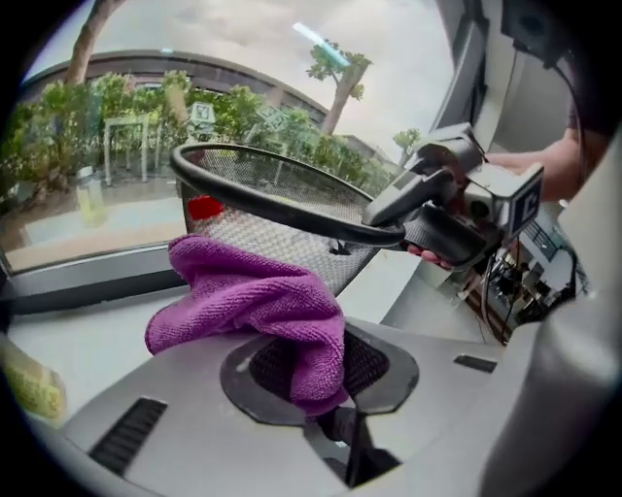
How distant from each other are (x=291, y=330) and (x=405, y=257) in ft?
3.06

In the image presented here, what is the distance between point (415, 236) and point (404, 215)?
2.5cm

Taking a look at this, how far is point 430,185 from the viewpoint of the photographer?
109mm

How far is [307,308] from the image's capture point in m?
0.08

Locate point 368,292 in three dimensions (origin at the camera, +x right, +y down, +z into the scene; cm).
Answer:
(19.1, 15.6, 47.4)

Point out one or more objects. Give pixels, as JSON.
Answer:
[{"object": "cloth", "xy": [254, 290]}]

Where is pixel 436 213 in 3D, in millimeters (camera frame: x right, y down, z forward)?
(129, -36, 125)

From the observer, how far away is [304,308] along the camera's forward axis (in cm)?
7.9

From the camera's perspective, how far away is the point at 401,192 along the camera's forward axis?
123mm

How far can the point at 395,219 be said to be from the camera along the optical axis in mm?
137

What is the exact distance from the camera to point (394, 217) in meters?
0.14

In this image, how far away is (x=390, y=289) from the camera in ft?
1.74

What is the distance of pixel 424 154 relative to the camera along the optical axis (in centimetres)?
11.4
